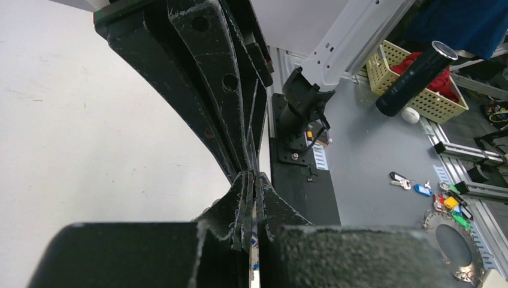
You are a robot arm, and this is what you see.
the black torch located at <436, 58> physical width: 6.6 centimeters.
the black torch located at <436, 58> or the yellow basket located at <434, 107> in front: The black torch.
